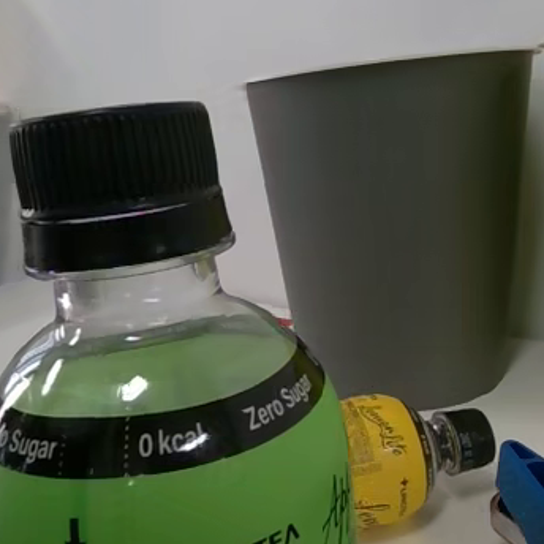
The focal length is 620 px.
Question: Rebuilding this photo as paper cutout layers, should the yellow-label plastic bottle at (385,472) be placed in front of the green-label plastic bottle at (177,521)?
Answer: no

Question: Is the x-value of the yellow-label plastic bottle at (385,472) larger than that of the green-label plastic bottle at (177,521) in the image?
Answer: yes

Question: Suppose someone stood far beyond both objects, looking straight back toward the camera. Which would be nearer to them, the yellow-label plastic bottle at (385,472) or the green-label plastic bottle at (177,521)?
Answer: the yellow-label plastic bottle

Question: An arrow in the image starts at the green-label plastic bottle at (177,521) and ends at the yellow-label plastic bottle at (385,472). Ignoring vertical movement, which way does it point, left or right?
Answer: right

Question: Suppose the gray bin at (397,214) gets nudged to the left in the picture; would it end up more centred?
Answer: yes

